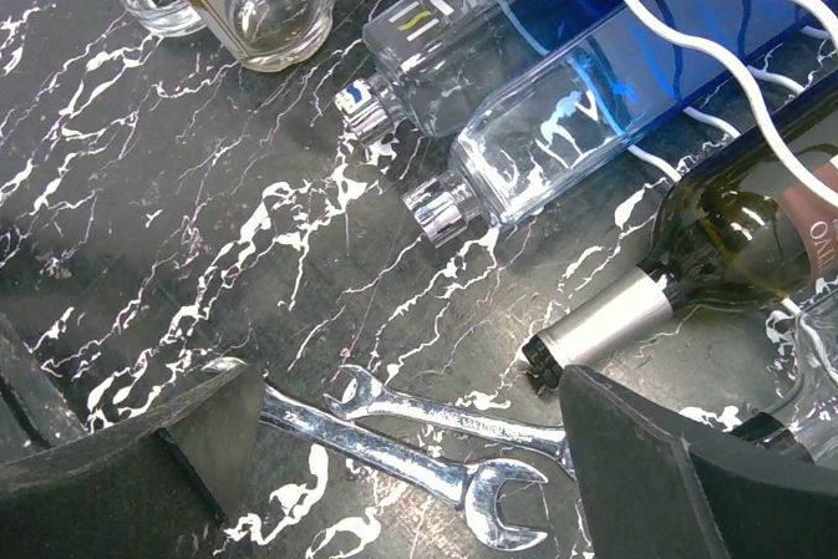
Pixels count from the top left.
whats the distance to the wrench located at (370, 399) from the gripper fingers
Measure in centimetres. 17.9 centimeters
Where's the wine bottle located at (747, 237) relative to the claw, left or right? right
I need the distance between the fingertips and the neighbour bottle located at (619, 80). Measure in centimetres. 19.5 centimeters
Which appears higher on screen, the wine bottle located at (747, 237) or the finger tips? the wine bottle located at (747, 237)
